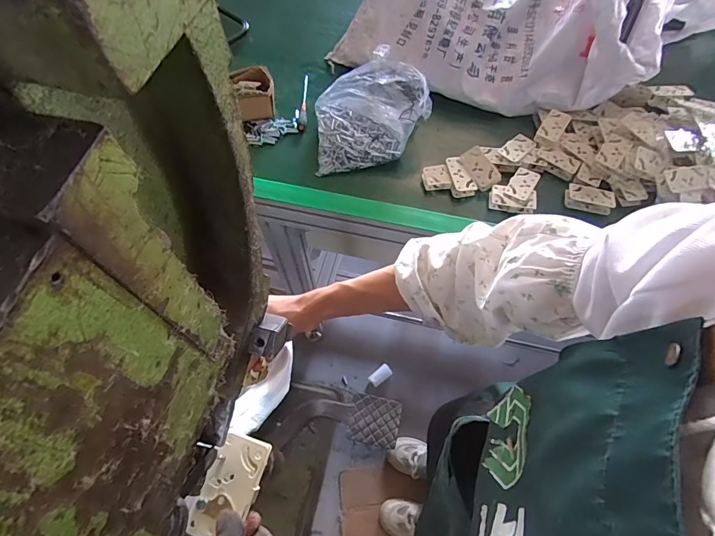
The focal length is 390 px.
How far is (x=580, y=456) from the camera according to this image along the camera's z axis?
0.218 meters

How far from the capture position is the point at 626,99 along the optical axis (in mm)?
859

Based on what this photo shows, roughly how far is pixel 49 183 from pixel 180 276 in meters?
0.056

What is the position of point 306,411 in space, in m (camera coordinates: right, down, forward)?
(-0.159, 0.447, 1.227)

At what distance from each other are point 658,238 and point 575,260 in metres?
0.069

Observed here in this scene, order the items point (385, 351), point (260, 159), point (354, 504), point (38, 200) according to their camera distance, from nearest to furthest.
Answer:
point (38, 200), point (260, 159), point (354, 504), point (385, 351)

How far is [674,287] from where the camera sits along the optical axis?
0.694 ft

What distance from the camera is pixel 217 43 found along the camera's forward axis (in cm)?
13.4

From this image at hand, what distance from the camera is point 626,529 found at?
0.561 ft

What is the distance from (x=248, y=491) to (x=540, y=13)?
3.363 ft

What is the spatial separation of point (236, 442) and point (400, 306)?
0.740ft

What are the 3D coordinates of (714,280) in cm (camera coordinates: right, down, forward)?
(17.8, 0.6, 19.6)

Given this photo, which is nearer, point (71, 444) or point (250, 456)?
point (71, 444)

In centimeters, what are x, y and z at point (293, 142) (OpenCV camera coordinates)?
(-13.1, -25.9, 81.6)

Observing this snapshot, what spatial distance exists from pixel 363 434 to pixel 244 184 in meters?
1.144

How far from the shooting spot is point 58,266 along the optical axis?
8.7 centimetres

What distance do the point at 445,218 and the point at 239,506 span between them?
535mm

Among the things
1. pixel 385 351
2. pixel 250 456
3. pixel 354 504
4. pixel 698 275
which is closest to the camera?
pixel 698 275

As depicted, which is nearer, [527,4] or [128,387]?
[128,387]

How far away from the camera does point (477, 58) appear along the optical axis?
817 mm

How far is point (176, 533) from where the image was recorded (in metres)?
0.183

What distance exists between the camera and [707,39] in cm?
95.9

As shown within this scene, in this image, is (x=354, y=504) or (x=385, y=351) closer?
(x=354, y=504)
